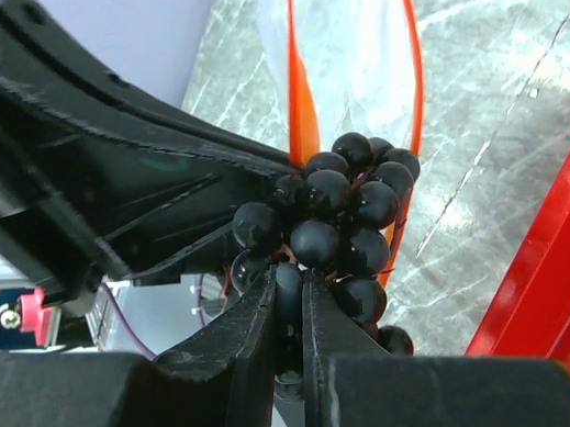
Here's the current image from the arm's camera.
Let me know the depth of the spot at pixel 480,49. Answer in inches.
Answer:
12.4 inches
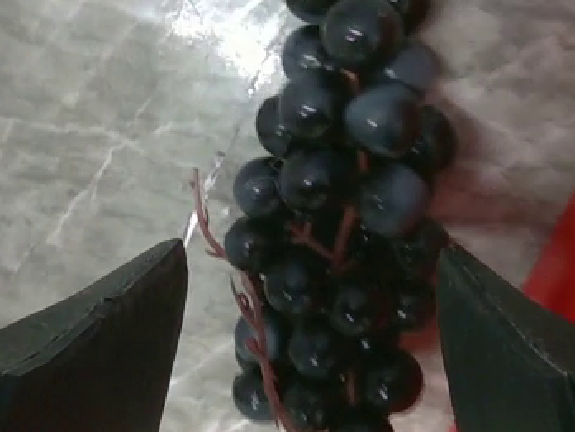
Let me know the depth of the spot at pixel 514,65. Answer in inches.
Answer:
6.8 inches
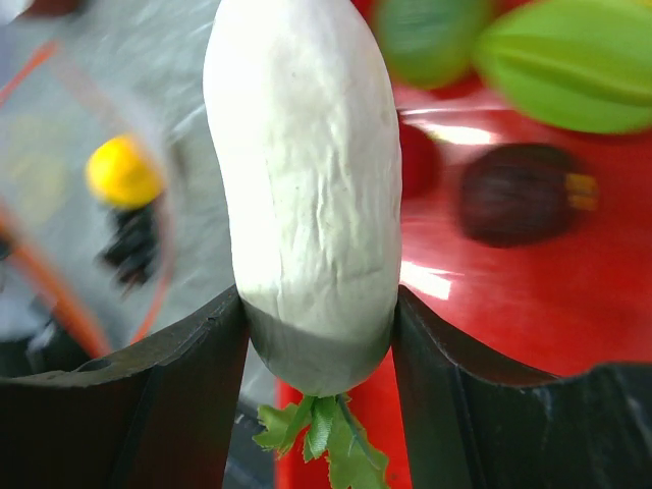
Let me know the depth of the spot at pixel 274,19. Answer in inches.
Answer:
3.5 inches
